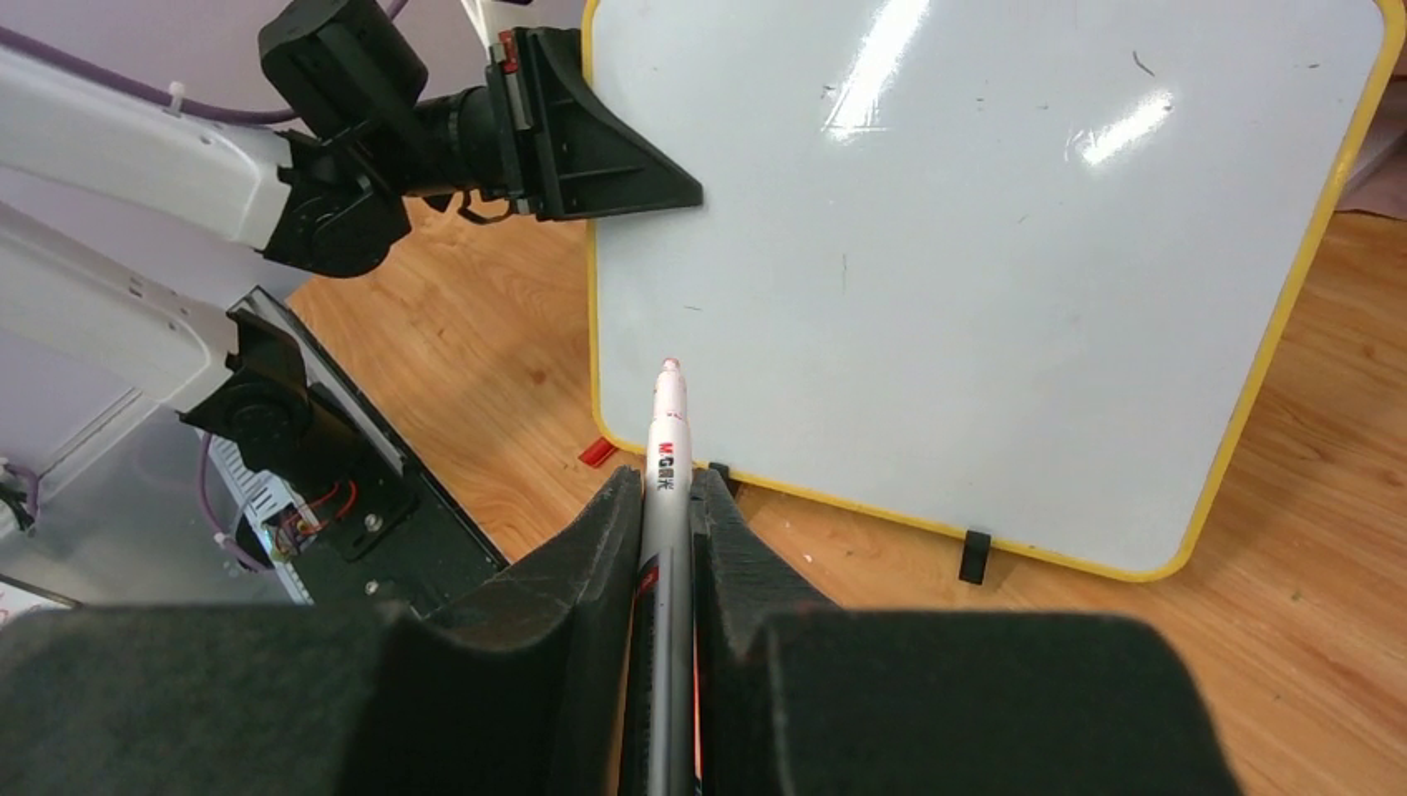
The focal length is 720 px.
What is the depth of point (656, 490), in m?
0.137
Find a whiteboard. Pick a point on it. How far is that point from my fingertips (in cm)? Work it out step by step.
Where the fingertips would meet: pixel (668, 487), depth ≈ 14.9 cm
Whiteboard: pixel (964, 294), depth ≈ 35.8 cm
Ahead = object depth - fingertip depth = 35.8 - 14.9 = 20.9 cm
Right of the fingertips ≈ 14.1 cm
Down from the fingertips ≈ -7.0 cm
Distance = √(ahead² + right² + down²) = √(20.9² + 14.1² + (-7.0)²) = 26.2 cm
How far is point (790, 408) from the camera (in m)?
0.427
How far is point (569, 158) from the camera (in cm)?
39.2
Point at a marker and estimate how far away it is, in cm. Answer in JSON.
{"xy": [657, 755], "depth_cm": 9.0}
